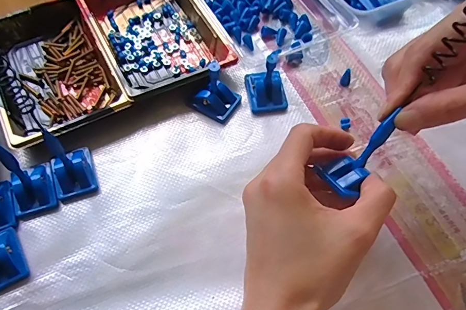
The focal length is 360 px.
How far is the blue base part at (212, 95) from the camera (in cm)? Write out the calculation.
Opposite edges: (219, 64), (195, 110)
Physical size ≈ 4.7 cm
Apparent size = sqrt((219 - 195)^2 + (110 - 64)^2) = 52 px
Distance from the camera = focal length * physical size / apparent size = 360 * 4.7 / 52 = 32.5 cm
